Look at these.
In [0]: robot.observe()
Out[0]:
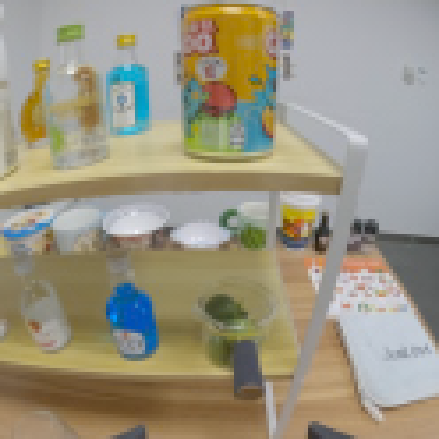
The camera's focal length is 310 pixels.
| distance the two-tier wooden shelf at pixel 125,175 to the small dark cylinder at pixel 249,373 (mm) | 144 |
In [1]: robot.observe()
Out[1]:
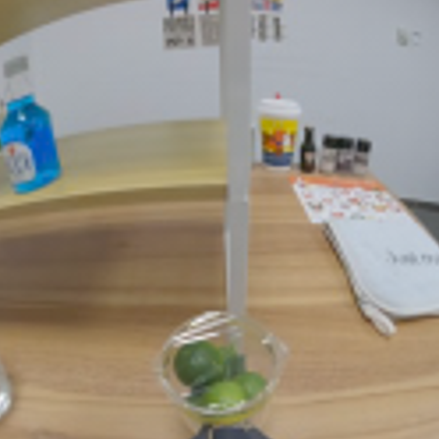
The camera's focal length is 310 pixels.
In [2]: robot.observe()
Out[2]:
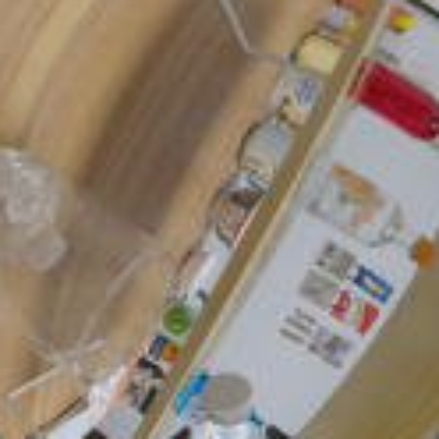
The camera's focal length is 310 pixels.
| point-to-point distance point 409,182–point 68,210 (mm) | 2117 |
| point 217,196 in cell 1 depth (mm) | 176 |
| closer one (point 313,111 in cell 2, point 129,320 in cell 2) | point 129,320 in cell 2 |
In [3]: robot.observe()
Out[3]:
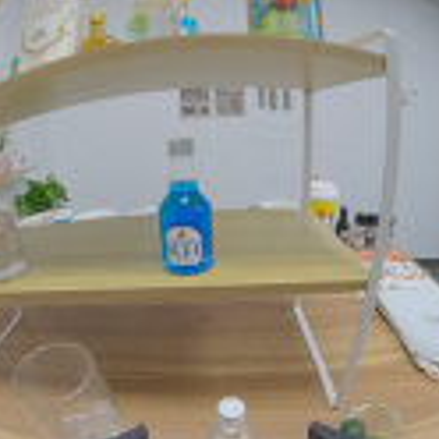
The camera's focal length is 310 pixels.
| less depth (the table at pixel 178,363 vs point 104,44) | point 104,44 |
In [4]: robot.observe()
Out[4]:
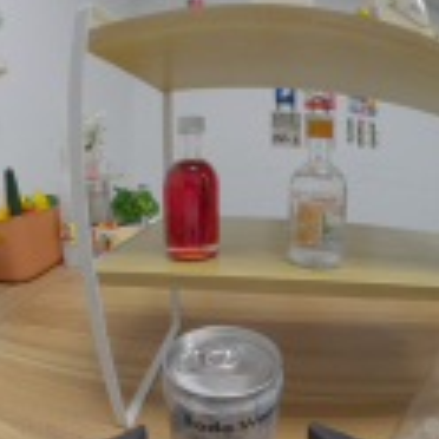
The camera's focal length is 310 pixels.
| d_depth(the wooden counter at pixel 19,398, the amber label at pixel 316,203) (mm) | 60 |
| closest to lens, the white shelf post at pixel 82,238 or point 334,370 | white shelf post at pixel 82,238 |
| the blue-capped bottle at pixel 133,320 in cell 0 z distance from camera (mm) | 225 |
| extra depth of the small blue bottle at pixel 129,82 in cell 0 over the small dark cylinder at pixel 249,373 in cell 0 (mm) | 61 |
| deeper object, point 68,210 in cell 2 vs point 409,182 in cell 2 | point 409,182 in cell 2 |
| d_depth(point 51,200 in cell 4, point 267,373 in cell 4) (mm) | 565 |
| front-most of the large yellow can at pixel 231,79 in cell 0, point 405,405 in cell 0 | large yellow can at pixel 231,79 in cell 0 |
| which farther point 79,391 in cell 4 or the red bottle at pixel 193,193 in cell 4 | point 79,391 in cell 4 |
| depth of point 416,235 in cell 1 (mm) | 395 |
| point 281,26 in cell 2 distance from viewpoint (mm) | 419 |
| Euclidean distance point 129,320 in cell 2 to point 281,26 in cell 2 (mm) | 484 |
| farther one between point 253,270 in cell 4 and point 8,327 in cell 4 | point 8,327 in cell 4 |
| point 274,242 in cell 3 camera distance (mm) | 292 |
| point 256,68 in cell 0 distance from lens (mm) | 148 |
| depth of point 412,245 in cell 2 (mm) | 167 |
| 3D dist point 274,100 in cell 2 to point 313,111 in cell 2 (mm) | 434 |
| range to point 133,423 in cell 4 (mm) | 233 |
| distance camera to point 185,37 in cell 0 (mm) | 146 |
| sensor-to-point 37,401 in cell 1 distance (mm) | 200 |
